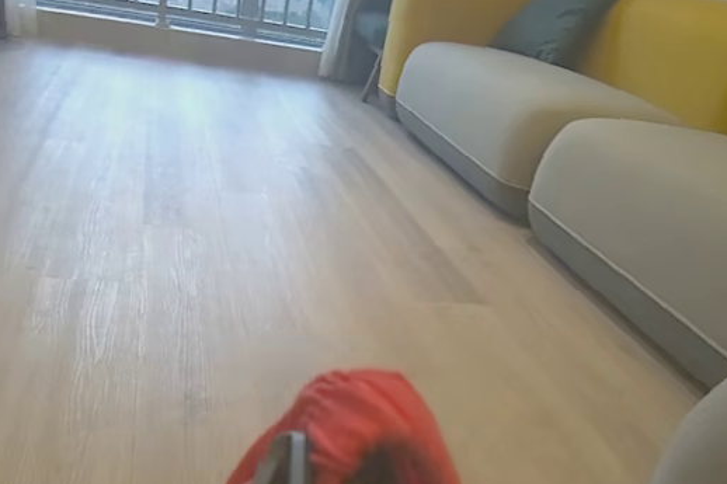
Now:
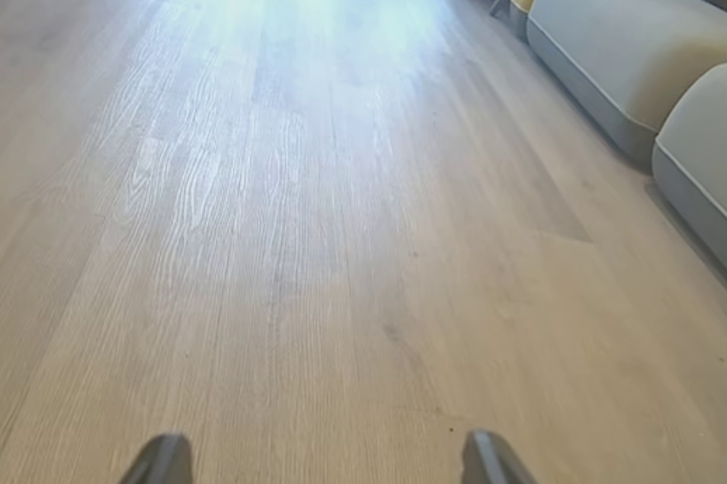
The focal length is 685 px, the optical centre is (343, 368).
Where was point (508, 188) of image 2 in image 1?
[402, 265]
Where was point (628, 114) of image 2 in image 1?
[499, 177]
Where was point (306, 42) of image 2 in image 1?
[192, 156]
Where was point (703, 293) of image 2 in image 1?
[597, 333]
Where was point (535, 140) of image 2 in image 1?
[421, 214]
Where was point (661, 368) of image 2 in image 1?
[568, 413]
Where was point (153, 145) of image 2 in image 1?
[50, 284]
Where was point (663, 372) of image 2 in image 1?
[570, 417]
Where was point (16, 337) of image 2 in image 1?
out of view
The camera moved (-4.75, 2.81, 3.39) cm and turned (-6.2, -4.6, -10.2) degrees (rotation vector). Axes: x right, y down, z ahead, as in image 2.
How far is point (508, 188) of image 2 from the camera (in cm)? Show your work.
Same point in image 1: (402, 265)
Lens distortion: small
Corrected for the turn = (402, 265) rotated by (6.2, 4.6, 10.2) degrees = (484, 204)
Parallax in x = 484 - 508 = -24 px
Pixels from centre = 484 - 343 = 141 px
Depth = (focal length * move right - pixels from centre * move ahead) / parallax = (685 * (-4.75) - 141 * 3.39) / (-24) = (-3253.75 - 477.99) / (-24) = -3731.74 / (-24) = 155.5 cm
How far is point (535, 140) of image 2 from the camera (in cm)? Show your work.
Same point in image 1: (421, 214)
Lens distortion: small
Corrected for the turn = (421, 214) rotated by (6.2, 4.6, 10.2) degrees = (514, 154)
Parallax in x = 514 - 535 = -21 px
Pixels from centre = 514 - 343 = 171 px
Depth = (focal length * move right - pixels from centre * move ahead) / parallax = (685 * (-4.75) - 171 * 3.39) / (-21) = (-3253.75 - 579.69) / (-21) = -3833.44 / (-21) = 182.5 cm
